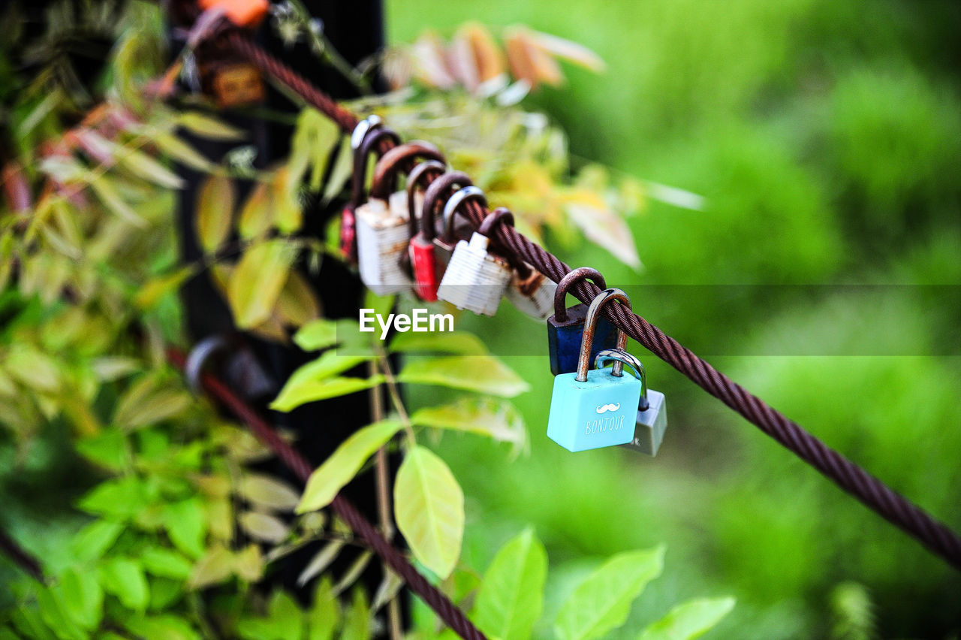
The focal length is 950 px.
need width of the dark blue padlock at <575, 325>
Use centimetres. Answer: 3.1
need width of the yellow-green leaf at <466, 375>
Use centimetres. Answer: 1.9
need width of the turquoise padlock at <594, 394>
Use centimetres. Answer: 3.6
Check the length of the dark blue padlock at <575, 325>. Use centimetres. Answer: 4.6
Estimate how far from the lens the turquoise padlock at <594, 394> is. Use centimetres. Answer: 40.5
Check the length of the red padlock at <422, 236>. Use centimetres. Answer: 6.7
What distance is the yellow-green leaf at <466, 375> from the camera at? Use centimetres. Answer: 55.2
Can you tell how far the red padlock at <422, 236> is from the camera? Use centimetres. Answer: 46.6
